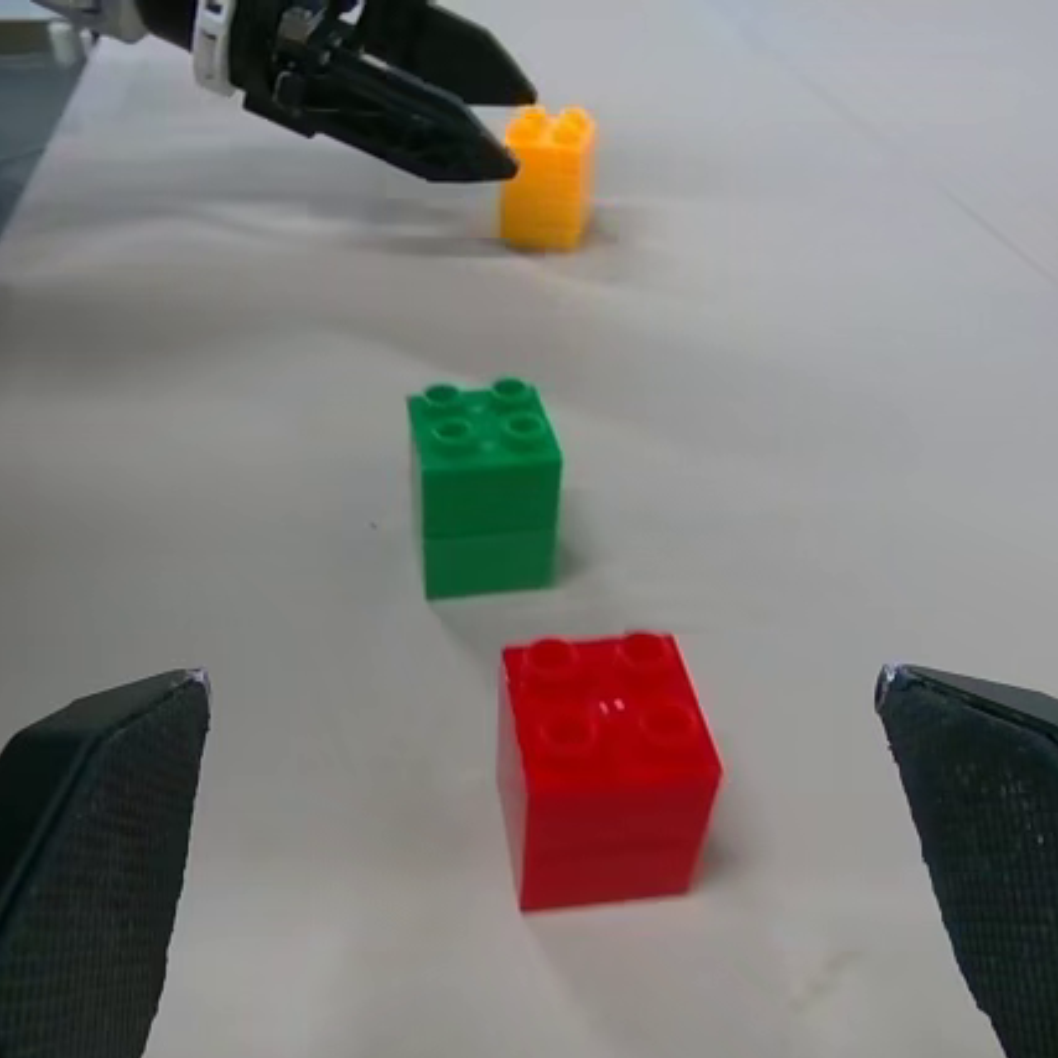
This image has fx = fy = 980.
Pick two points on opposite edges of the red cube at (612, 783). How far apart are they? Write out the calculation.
True size ~ 4.6 cm
Endpoints: (599, 636), (624, 900)
Size in pixels = sqrt((624 - 599)**2 + (900 - 636)**2) = 265 px
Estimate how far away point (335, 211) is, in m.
0.380
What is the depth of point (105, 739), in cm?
7.5
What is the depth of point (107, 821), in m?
0.074
